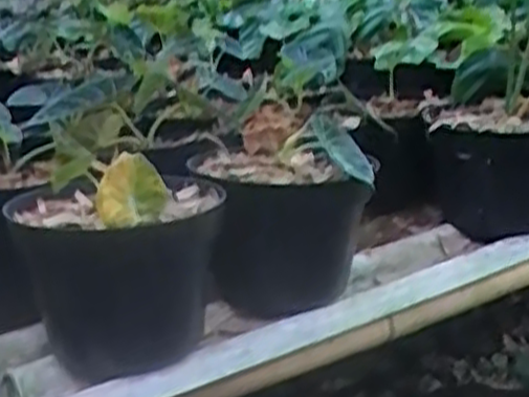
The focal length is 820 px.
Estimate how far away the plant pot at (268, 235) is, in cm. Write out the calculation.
Opposite edges: (189, 159), (338, 297)
True size: about 18.7 cm
Apparent size = sqrt((338 - 189)^2 + (297 - 159)^2) = 203 px
Depth = focal length * true size / apparent size = 820 * 18.7 / 203 = 75.5 cm
